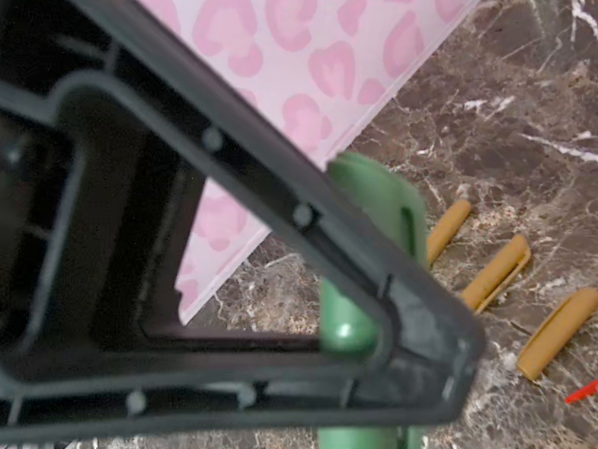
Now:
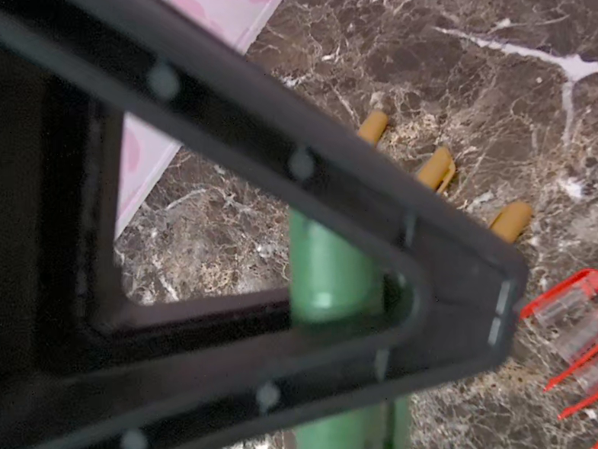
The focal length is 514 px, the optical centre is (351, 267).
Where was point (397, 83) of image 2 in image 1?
[483, 178]
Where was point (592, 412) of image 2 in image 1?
out of view
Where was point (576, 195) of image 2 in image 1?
out of view
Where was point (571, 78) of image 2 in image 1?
out of view
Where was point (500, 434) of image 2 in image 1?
out of view
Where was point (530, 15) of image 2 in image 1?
out of view
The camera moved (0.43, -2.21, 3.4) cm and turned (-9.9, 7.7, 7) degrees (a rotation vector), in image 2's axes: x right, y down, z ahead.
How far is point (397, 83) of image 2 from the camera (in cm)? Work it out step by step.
In image 1: (483, 178)
Lens distortion: small, but non-square pixels can throw off triangulation
Depth by eye ≈ 33.9 cm
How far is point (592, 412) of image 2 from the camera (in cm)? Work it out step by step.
In image 1: out of view, so can't triangulate
Depth by eye ≈ 22.5 cm
